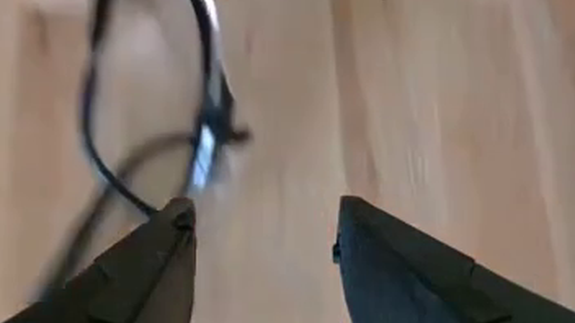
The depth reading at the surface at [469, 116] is 24.0 cm.
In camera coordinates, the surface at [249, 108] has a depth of 21.7 cm.
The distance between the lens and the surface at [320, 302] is 21.0 cm.
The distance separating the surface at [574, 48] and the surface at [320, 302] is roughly 16.9 cm.
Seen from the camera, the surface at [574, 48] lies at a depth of 26.0 cm.
